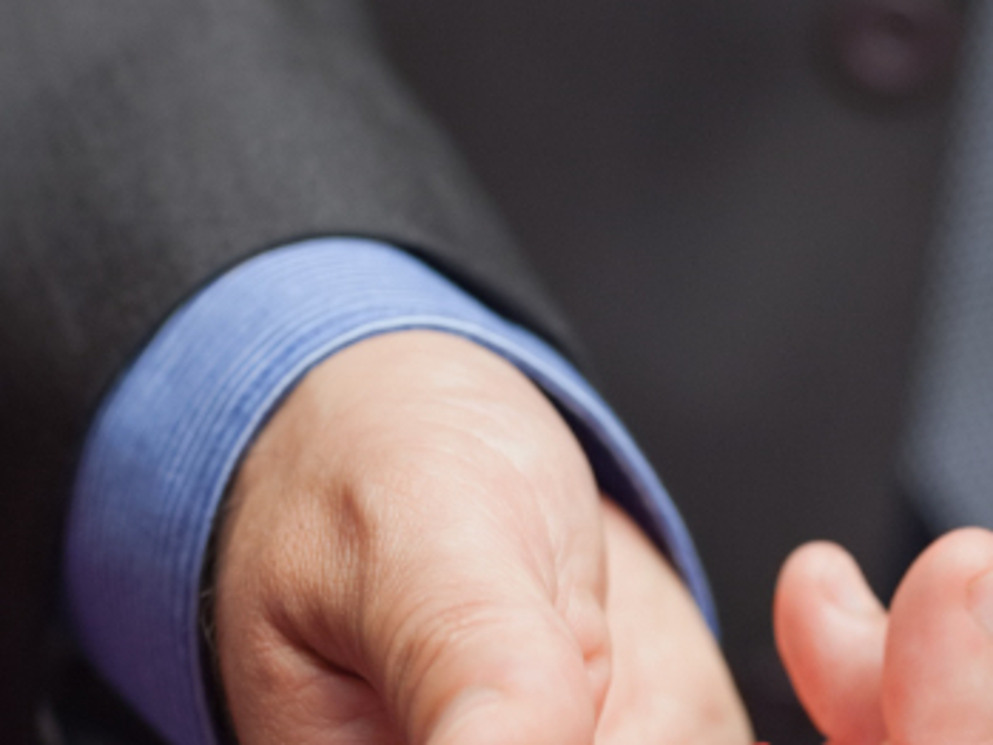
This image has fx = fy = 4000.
the point at [951, 706] to the shirt cuff at pixel [214, 427] dist - 86 mm
straight-line distance the point at [61, 72] to the point at [837, 629] - 120 mm
depth at the shirt cuff at pixel [214, 427] - 436 mm
viewer distance to the point at [837, 629] - 448 mm
measured depth of the point at [951, 706] - 428 mm
the point at [81, 169] z distance from camera - 470 mm
